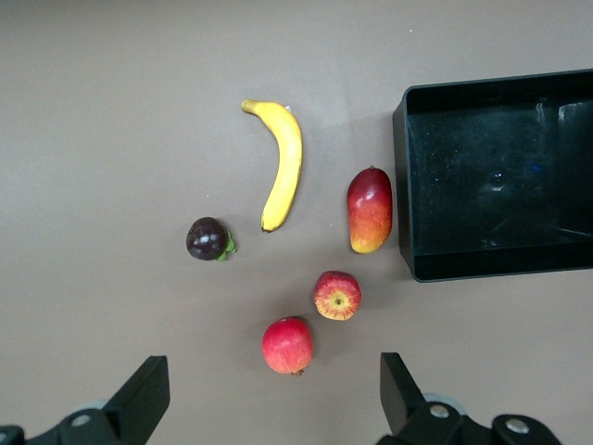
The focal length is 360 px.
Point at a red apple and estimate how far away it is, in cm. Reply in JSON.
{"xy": [336, 292], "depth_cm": 49.5}
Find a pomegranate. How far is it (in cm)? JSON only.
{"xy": [287, 342], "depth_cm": 51.0}
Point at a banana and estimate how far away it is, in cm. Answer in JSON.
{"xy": [279, 120], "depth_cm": 49.7}
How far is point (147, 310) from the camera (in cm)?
57.6
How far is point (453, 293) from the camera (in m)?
0.557
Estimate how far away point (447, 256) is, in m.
0.535
